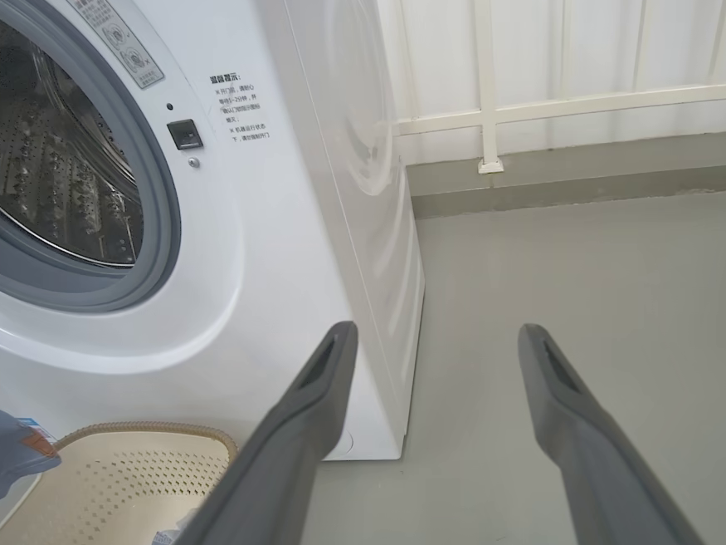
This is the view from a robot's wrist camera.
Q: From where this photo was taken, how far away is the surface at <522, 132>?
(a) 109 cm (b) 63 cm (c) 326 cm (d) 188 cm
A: a
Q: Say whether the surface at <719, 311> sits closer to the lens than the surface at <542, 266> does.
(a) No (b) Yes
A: b
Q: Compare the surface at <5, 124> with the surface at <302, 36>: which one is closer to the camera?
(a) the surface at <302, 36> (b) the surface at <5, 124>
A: a
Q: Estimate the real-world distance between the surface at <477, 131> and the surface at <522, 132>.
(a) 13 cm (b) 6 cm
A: a
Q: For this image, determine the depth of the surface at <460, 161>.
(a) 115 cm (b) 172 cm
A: a
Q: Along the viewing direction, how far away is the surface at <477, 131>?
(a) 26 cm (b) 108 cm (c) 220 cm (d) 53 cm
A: b
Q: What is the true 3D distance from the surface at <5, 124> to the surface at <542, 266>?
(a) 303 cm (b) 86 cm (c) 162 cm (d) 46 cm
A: b
